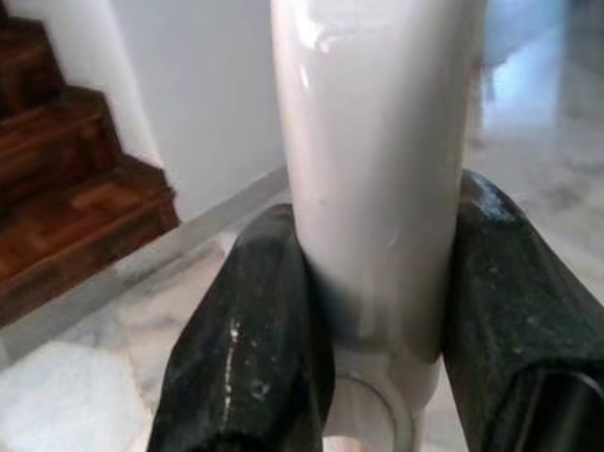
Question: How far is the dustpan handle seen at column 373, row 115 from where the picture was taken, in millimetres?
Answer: 60 millimetres.

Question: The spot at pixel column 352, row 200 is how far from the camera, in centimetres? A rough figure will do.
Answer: 6 centimetres.

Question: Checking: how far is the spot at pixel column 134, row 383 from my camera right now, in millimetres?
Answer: 1044 millimetres.

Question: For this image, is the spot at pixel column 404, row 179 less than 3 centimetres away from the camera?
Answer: No.

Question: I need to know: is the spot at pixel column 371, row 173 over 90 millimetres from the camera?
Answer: No.

